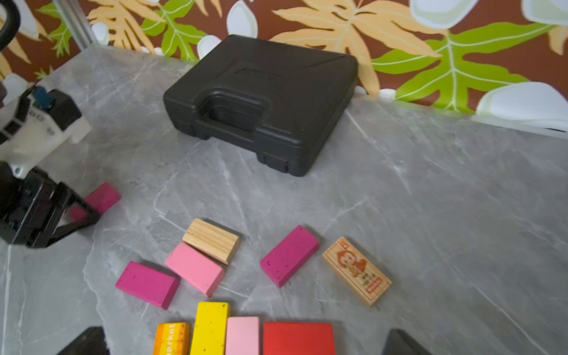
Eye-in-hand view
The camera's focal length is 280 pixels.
deeper object, pixel (375, 242) vs pixel (201, 94) ... Pixel (201, 94)
pixel (71, 215) depth estimate ... 318 millimetres
camera distance difference pixel (240, 179) vs pixel (304, 297) ... 94 millimetres
nearer item, pixel (538, 53) vs pixel (456, 113) ... Pixel (538, 53)
range pixel (71, 215) to pixel (538, 53) ... 599 millimetres
est. distance pixel (240, 179) to pixel (375, 242) ... 177 millimetres
measured distance pixel (456, 113) to pixel (201, 94) ... 369 millimetres
